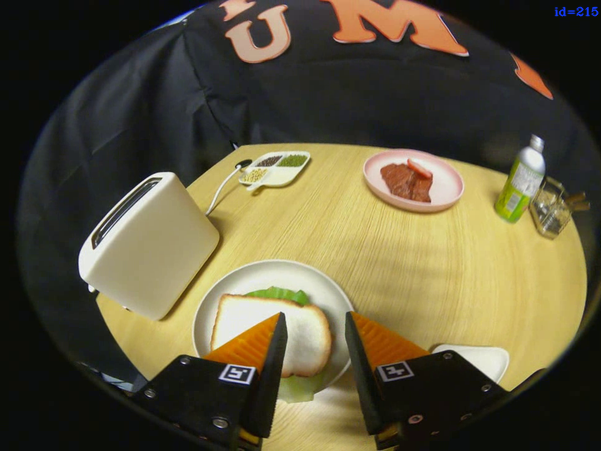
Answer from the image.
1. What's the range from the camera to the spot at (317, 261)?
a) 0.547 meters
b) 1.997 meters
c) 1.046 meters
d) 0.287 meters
d
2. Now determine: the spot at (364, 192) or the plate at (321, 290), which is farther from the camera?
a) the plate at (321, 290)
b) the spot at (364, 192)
b
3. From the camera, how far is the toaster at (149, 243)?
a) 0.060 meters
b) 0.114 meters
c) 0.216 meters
c
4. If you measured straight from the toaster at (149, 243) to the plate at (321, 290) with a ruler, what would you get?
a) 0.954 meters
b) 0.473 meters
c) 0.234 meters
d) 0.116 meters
c
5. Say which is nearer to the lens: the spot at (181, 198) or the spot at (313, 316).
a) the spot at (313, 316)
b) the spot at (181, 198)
a
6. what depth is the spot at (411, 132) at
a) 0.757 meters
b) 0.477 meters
b
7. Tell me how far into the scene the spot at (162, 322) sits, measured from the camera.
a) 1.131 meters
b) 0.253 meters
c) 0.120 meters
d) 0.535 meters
b
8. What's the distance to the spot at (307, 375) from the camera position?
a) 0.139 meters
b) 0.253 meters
a
